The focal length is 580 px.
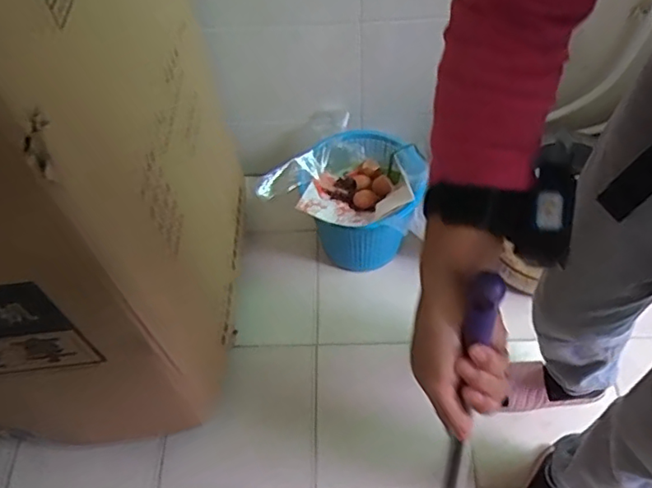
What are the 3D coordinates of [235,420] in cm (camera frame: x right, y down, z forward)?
(-18.5, 35.8, 117.1)

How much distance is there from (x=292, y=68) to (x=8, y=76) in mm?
760

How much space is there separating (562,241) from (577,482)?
65.3 cm

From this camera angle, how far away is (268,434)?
1165mm

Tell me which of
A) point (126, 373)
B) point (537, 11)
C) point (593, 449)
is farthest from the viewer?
point (126, 373)

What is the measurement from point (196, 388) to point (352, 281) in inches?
16.85

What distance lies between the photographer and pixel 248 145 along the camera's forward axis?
1359 millimetres

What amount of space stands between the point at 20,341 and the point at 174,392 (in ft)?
1.23

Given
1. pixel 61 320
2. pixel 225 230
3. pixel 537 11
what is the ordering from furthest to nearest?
pixel 225 230
pixel 61 320
pixel 537 11

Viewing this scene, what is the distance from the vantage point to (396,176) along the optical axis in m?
1.27

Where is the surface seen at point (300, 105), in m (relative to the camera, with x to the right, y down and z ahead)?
(-0.061, -0.326, 1.371)

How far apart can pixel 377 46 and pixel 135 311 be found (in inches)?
32.23

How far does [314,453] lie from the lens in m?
1.14

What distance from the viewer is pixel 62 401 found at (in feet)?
3.29

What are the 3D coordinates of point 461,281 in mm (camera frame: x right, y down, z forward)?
(96, 26, 408)

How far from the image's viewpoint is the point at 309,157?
1226mm

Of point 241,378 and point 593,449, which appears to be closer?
point 593,449

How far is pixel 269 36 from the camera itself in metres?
1.22

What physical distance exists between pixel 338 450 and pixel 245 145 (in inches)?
27.85

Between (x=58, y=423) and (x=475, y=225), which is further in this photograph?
(x=58, y=423)

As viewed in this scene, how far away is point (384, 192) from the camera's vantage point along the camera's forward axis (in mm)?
1246

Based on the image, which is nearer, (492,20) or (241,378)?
(492,20)

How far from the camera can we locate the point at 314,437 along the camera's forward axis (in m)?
1.12
